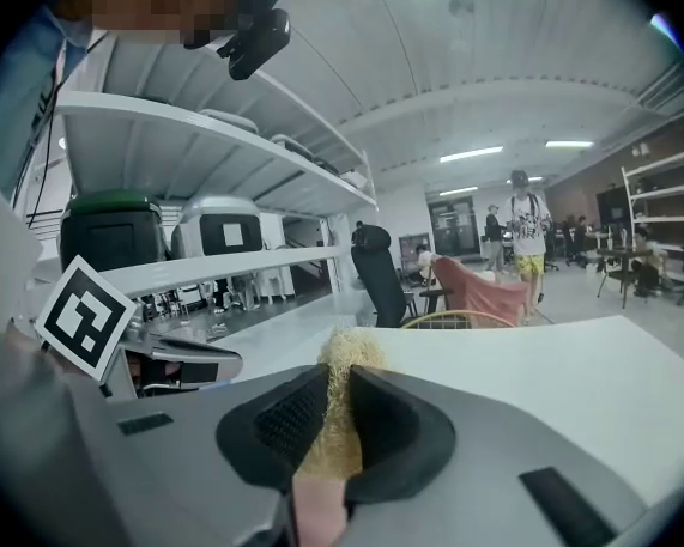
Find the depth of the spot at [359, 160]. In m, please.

1.532

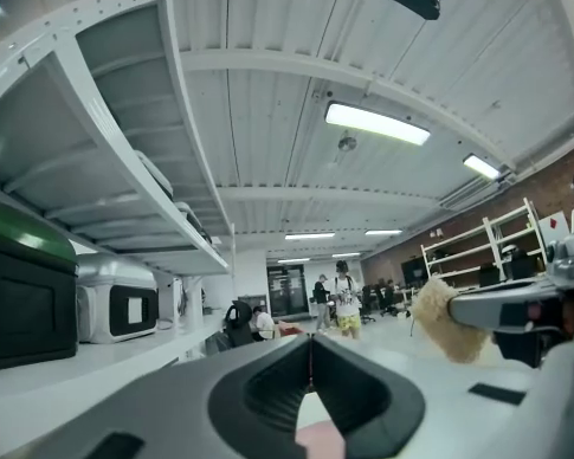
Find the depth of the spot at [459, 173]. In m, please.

2.545

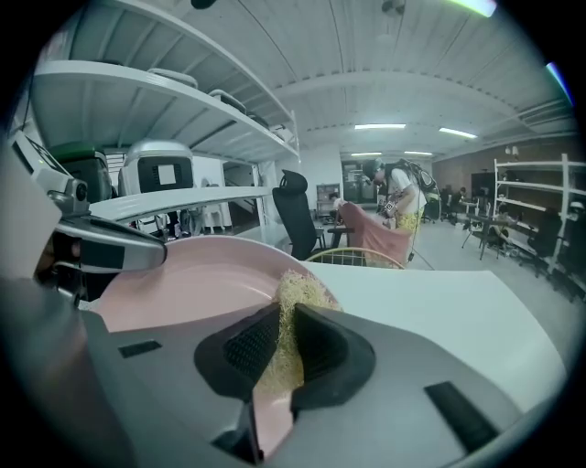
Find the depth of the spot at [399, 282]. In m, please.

0.251

